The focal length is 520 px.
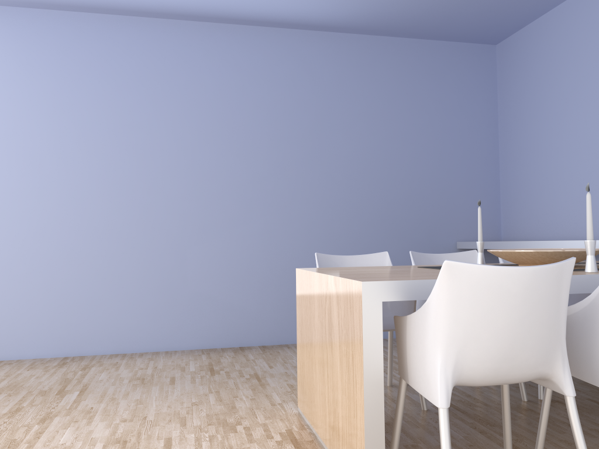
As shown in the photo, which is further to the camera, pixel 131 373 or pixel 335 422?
pixel 131 373

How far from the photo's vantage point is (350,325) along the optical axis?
1.80 metres

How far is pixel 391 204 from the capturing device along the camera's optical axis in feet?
15.1

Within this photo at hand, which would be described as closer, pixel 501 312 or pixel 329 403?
pixel 501 312

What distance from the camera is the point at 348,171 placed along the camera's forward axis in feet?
14.9

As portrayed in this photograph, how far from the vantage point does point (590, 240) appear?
1990 mm

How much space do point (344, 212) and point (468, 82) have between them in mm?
1729

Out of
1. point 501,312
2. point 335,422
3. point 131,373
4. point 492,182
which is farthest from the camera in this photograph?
point 492,182

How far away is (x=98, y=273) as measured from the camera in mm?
4049

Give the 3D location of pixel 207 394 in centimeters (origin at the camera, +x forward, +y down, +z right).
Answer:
(292, 96, -52)

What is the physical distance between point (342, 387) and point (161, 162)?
112 inches

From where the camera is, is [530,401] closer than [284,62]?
Yes

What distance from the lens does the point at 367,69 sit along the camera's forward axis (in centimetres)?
461

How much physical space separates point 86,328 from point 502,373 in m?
3.37

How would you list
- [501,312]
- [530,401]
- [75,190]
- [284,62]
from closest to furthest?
[501,312]
[530,401]
[75,190]
[284,62]

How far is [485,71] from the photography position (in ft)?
16.0

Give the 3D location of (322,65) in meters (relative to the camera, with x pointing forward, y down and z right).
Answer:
(4.52, -1.39, 0.20)

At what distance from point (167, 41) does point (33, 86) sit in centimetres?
109

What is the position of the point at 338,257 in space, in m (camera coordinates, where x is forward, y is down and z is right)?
(3.01, 0.19, 0.23)

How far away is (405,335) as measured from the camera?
1732 millimetres

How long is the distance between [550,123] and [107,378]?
12.5ft

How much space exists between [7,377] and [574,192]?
421cm

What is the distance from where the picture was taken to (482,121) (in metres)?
4.85
